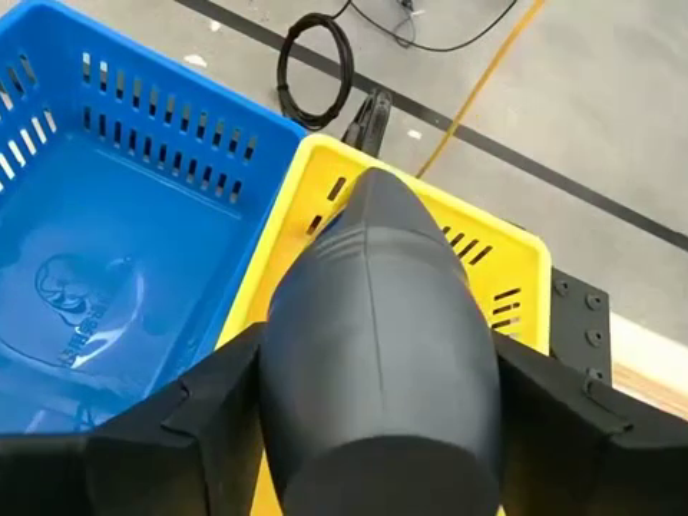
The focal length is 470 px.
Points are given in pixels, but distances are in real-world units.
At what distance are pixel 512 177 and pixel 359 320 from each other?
168.0 cm

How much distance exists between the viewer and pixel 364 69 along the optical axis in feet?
5.245

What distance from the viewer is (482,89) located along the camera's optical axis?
5.850 feet

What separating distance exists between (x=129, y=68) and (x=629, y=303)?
1738 millimetres

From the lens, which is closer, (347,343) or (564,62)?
(347,343)

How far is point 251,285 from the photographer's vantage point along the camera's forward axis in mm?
146

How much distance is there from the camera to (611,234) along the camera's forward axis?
168.2cm

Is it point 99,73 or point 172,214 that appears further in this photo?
point 172,214

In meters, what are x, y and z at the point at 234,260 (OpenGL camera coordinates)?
(-0.049, -0.001, -0.206)

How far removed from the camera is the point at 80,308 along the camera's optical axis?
0.577 feet

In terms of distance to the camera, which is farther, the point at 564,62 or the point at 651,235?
the point at 564,62

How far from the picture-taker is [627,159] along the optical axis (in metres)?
1.926

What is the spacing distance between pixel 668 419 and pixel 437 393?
3.0 cm

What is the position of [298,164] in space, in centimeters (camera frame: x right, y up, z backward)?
(-1.7, 3.5, -17.1)

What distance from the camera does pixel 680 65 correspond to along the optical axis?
2.467 metres

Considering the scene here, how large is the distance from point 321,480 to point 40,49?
0.610ft

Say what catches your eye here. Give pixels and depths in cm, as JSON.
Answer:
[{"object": "dark grey bottle", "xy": [380, 337], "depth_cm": 7.2}, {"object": "yellow bin", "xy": [509, 280], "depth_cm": 20.4}]

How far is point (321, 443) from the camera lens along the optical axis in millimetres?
64
